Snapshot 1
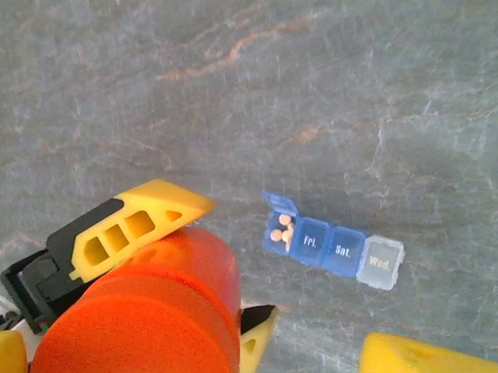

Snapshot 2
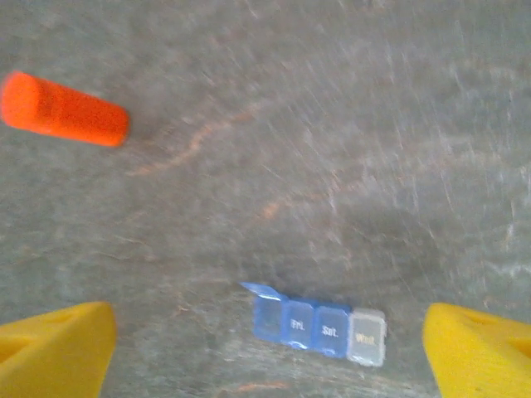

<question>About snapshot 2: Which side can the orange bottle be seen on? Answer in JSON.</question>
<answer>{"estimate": "left"}</answer>
